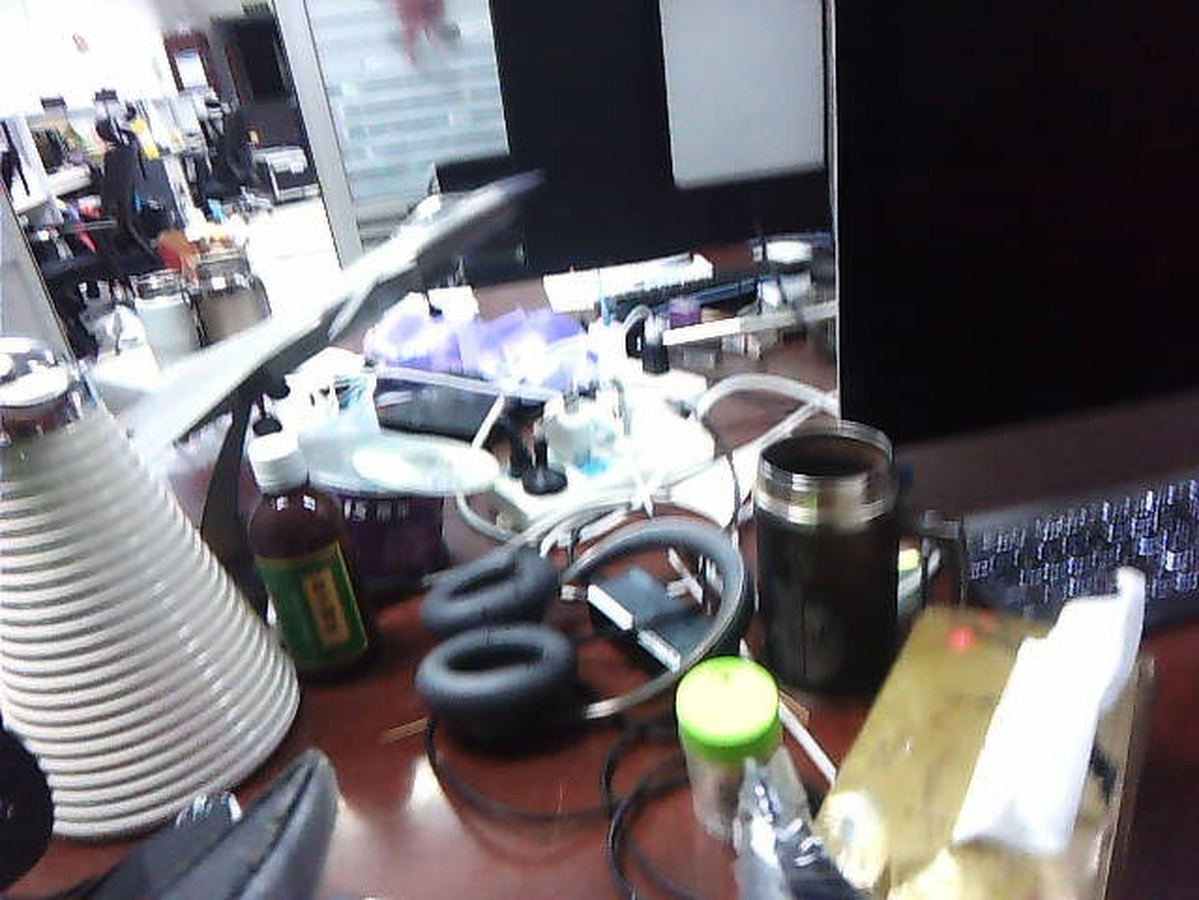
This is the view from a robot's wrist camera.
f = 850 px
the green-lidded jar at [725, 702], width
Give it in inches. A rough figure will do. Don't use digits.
Two inches.
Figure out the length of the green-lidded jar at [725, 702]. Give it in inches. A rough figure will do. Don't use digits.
Three inches.
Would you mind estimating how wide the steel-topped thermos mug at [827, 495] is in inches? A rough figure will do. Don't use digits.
Three inches.
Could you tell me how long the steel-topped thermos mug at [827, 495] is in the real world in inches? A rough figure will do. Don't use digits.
Six inches.
